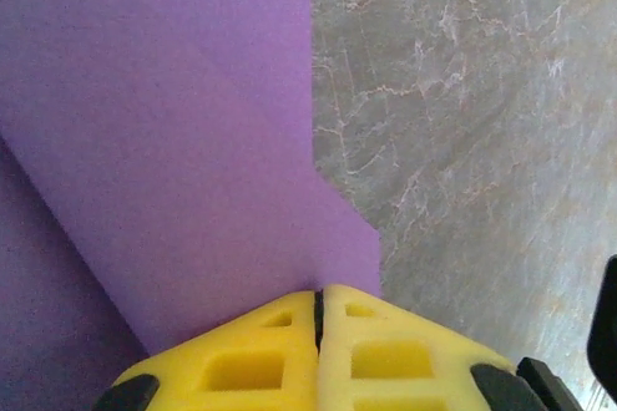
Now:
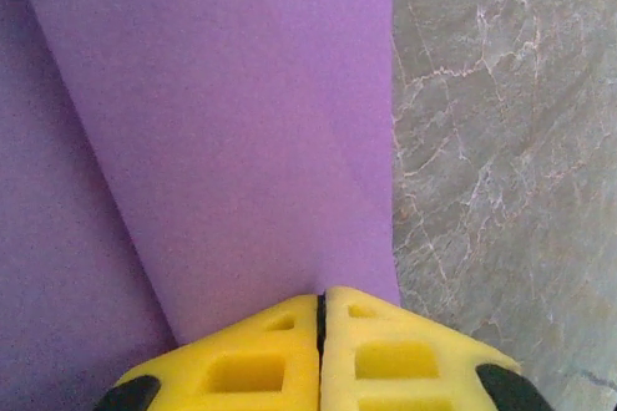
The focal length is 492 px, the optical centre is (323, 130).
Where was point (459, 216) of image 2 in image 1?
[389, 215]
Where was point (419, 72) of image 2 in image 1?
[365, 87]
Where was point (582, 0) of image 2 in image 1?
[501, 45]
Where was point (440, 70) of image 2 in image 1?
[382, 87]
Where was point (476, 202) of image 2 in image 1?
[405, 206]
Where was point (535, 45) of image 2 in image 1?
[461, 77]
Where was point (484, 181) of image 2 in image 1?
[412, 188]
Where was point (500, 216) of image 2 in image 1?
[424, 221]
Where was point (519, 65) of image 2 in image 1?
[447, 92]
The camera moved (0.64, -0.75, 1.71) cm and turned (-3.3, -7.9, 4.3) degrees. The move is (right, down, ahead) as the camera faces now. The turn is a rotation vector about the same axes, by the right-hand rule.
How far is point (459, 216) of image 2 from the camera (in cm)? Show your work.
In image 1: (389, 215)
Lens distortion: small
Corrected for the turn = (389, 215) rotated by (3.3, 7.9, -4.3) degrees = (464, 180)
Shift in y = 180 − 216 = -36 px
Pixels from centre = 180 − 130 = 50 px
Depth = (focal length × move down − pixels from centre × move ahead) / shift = (492 × (-0.75) − 50 × 1.71) / (-36) = (-369 − 85.5) / (-36) = -454.5 / (-36) = 12.6 cm
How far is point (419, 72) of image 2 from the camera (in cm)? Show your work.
In image 1: (365, 87)
Lens distortion: small
Corrected for the turn = (365, 87) rotated by (3.3, 7.9, -4.3) degrees = (431, 51)
Shift in y = 51 − 72 = -21 px
Pixels from centre = 51 − 130 = -79 px
Depth = (focal length × move down − pixels from centre × move ahead) / shift = (492 × (-0.75) − (-79) × 1.71) / (-21) = (-369 − (-135.09)) / (-21) = -233.91 / (-21) = 11.1 cm
